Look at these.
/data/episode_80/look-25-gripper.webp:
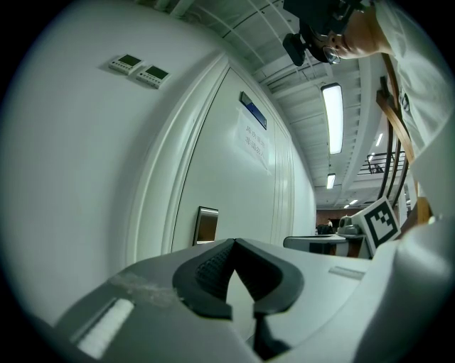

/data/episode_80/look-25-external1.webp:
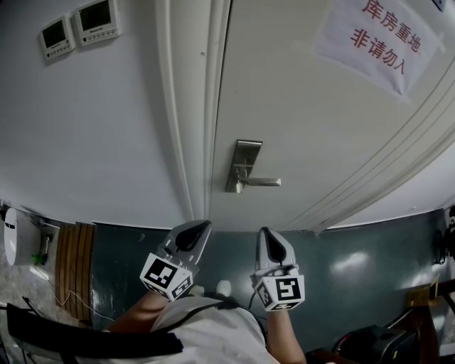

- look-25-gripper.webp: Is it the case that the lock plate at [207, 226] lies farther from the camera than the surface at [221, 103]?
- no
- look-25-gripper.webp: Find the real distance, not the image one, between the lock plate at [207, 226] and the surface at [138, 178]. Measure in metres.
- 0.222 metres
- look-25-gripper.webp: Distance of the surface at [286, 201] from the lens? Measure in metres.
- 0.807 metres
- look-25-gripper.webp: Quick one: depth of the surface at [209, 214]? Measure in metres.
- 0.318 metres
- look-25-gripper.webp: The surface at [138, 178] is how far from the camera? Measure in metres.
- 0.188 metres
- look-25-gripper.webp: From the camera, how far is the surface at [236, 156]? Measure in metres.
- 0.438 metres
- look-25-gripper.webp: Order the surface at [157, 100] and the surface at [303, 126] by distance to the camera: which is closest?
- the surface at [157, 100]
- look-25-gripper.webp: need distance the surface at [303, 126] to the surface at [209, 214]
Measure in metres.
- 1.772 metres
